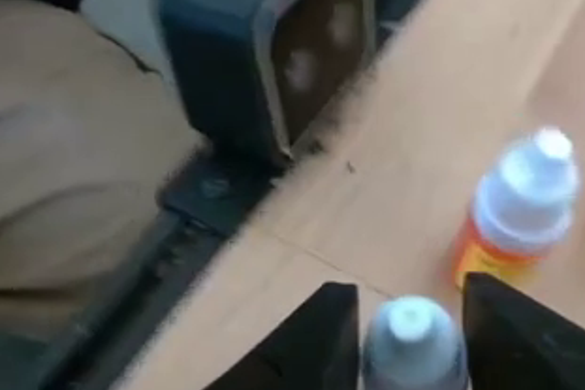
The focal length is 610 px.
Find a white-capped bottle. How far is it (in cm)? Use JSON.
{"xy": [520, 219], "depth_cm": 11.3}
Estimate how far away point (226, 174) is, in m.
0.15
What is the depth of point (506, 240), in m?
0.12
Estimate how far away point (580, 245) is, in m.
0.15
